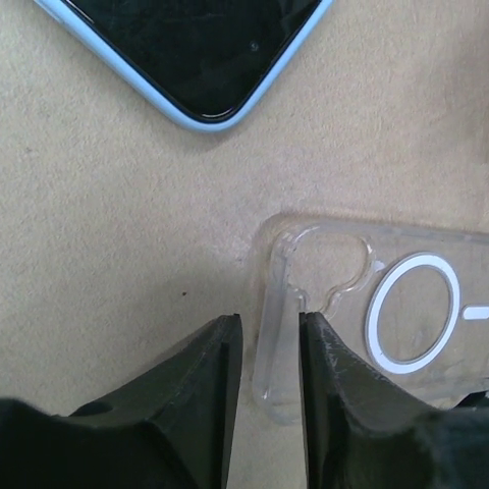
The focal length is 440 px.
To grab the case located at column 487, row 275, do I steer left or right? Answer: With respect to the fingers, the case located at column 487, row 275 is located on the right.
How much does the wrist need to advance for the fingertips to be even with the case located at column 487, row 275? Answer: In the gripper's forward direction, the gap from the tips to the case located at column 487, row 275 measures 2.0 in.
